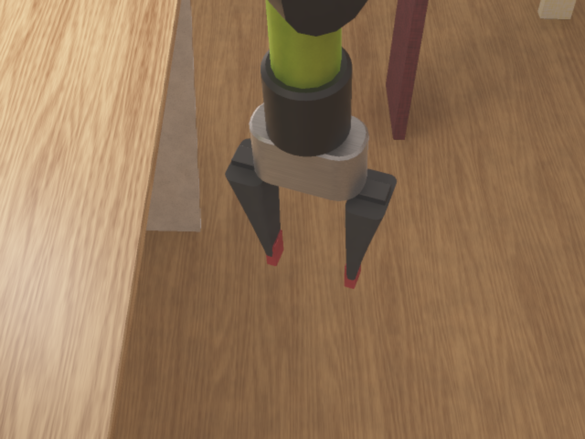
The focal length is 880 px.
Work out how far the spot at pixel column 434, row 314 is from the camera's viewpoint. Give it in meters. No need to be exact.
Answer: 1.9 m
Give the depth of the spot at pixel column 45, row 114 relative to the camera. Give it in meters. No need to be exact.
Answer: 1.3 m
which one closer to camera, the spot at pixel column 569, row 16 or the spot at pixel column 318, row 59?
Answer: the spot at pixel column 318, row 59
